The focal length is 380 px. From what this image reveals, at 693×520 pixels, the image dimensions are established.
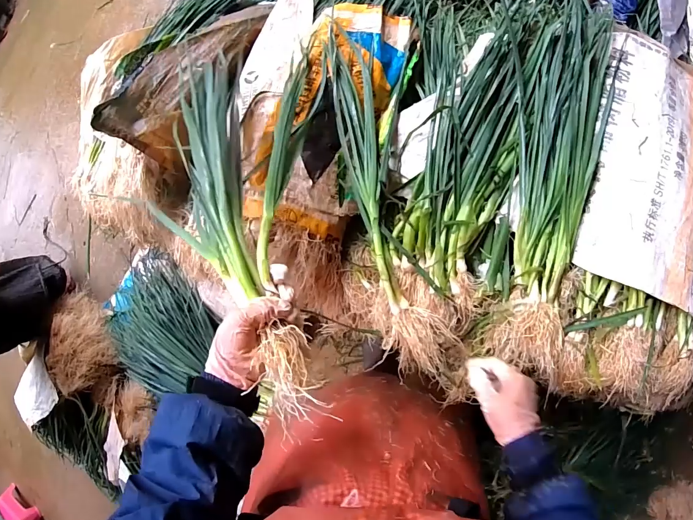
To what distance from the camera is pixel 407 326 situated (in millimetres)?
544

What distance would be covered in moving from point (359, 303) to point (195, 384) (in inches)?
15.52

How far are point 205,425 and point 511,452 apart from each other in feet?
1.06

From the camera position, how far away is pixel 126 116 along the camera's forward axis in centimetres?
63.2

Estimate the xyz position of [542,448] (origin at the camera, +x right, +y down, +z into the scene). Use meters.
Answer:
(0.205, 0.210, 0.333)

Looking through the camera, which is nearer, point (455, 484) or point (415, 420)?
point (455, 484)

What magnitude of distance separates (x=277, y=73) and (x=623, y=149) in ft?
2.08

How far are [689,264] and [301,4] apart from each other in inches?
37.67

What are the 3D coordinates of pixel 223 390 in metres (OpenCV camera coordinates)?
(-0.125, 0.124, 0.339)

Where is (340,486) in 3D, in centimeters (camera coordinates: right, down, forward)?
(-1.8, 25.5, 37.2)

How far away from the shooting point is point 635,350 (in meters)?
0.40

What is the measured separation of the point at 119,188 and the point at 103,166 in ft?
0.34

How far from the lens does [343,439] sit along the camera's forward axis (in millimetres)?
476

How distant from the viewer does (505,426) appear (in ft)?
1.22

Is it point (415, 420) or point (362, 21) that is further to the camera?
point (362, 21)

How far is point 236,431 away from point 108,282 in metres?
1.30

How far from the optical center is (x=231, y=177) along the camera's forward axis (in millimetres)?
439

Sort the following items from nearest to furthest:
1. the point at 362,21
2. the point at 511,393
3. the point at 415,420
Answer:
the point at 511,393 → the point at 415,420 → the point at 362,21

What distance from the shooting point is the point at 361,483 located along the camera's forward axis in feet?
1.24

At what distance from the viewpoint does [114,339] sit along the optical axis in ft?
3.83

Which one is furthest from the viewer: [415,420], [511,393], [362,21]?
[362,21]

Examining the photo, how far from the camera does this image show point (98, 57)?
0.85m
